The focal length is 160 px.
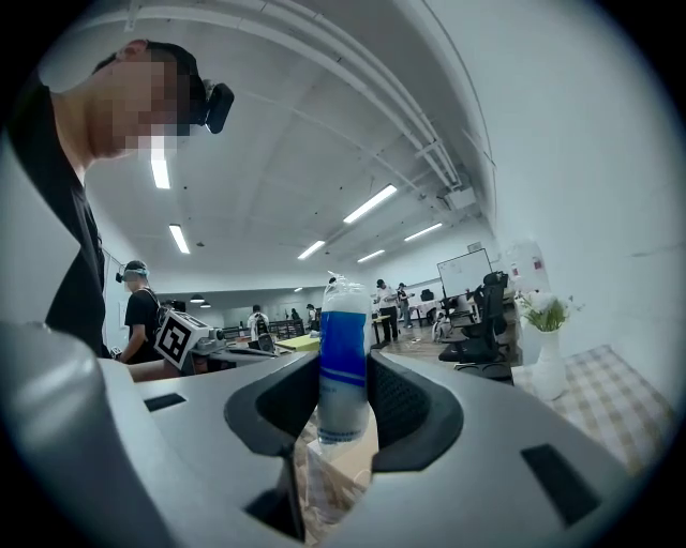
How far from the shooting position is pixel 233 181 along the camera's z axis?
250.8 centimetres

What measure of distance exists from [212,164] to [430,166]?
411.5 cm

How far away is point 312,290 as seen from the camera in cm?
606.2

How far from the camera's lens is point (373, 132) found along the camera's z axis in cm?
206.8

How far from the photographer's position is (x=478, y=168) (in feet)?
5.74

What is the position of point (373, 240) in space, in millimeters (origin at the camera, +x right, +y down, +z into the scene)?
(1097, -1232, 5962)

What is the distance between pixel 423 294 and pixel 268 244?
593.9 centimetres

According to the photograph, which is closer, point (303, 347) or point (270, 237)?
point (303, 347)

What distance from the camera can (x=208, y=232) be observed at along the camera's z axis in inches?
145.64

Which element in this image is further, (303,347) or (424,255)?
(424,255)

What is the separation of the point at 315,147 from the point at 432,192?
2.84 metres

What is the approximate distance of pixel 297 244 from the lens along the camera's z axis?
560.1 centimetres

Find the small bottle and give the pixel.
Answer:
[343, 348]

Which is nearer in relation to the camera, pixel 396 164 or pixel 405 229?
pixel 396 164

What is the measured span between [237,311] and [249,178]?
5029 millimetres

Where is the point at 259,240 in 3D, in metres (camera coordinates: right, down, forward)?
(-2.716, -1.055, 4.815)

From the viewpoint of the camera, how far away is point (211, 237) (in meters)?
3.90

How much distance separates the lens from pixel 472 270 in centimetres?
317.2
